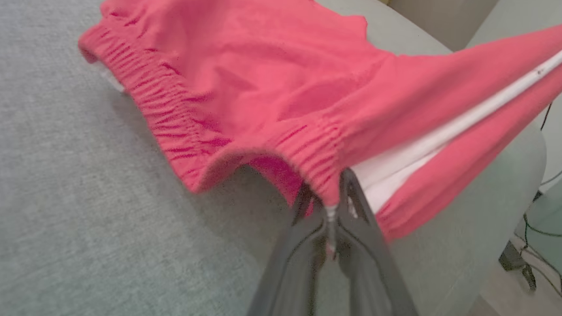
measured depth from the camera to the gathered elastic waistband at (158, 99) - 15 cm
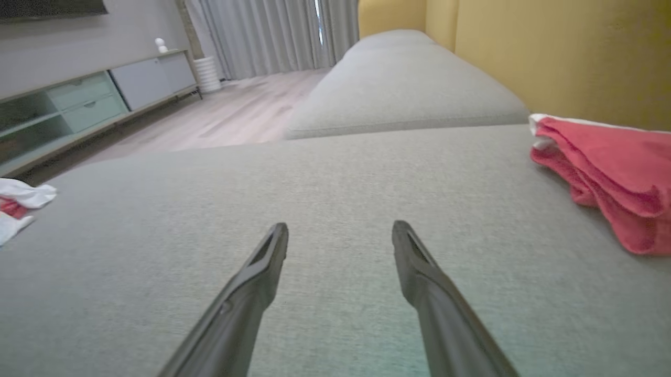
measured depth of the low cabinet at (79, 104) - 166 cm
